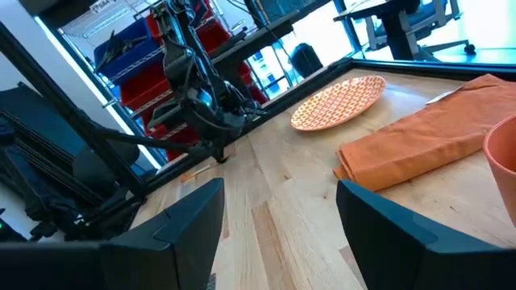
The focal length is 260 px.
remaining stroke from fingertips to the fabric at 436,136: 22 cm
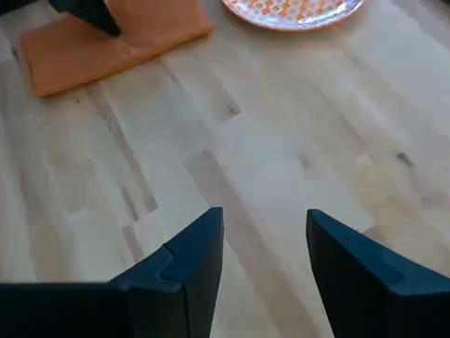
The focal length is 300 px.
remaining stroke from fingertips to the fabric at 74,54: 32 cm
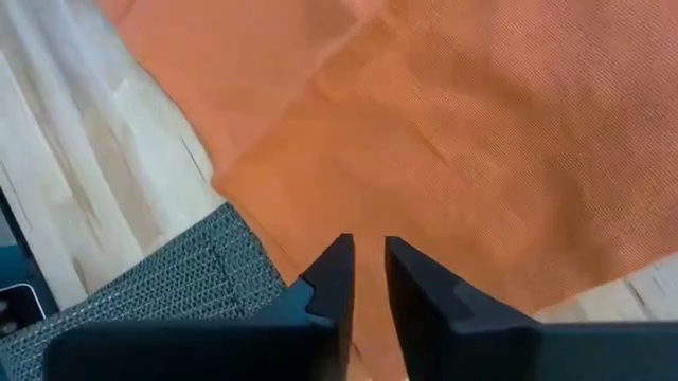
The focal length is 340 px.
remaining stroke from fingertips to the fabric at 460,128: 3 cm
